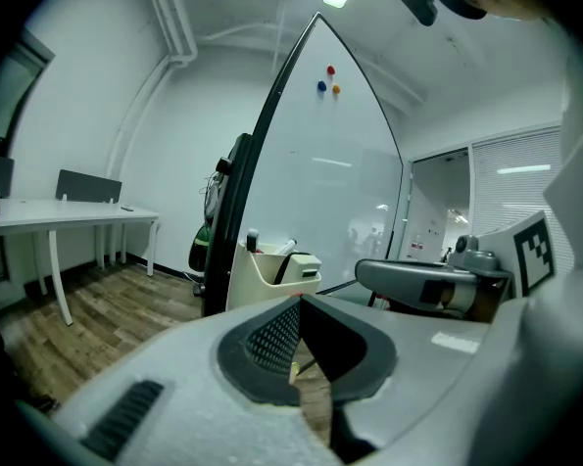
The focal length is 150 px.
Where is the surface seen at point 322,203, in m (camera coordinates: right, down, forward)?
(0.078, -0.074, 0.355)

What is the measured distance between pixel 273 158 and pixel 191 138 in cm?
181.2

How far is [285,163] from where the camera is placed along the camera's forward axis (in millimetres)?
260

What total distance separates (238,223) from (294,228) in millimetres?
123

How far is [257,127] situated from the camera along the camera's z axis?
8.20 inches

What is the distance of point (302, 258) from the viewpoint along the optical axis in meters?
0.214

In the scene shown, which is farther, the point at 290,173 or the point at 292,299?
the point at 290,173

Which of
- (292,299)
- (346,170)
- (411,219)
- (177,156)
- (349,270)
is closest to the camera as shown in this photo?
(292,299)

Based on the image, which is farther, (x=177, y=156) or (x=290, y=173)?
(x=177, y=156)

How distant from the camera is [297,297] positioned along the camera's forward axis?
10.9cm

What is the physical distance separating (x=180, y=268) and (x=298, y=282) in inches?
78.34

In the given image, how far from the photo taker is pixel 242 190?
0.217 metres

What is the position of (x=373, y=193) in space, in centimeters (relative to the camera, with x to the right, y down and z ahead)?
(36.1, -17.2, 58.3)

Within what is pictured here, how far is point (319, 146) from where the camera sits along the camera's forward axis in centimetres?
30.5

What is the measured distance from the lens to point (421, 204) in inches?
67.77

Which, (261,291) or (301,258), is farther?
(301,258)

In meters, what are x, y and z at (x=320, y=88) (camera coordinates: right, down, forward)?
(0.070, -0.349, 0.262)

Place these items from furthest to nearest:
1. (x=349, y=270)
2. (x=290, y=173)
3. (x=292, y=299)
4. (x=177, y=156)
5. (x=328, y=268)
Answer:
(x=177, y=156) → (x=349, y=270) → (x=328, y=268) → (x=290, y=173) → (x=292, y=299)

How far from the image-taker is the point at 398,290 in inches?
3.47

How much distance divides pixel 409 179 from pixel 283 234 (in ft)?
8.018

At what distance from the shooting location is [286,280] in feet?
0.680

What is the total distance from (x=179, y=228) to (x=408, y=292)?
1974 mm

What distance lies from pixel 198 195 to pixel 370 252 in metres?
1.735
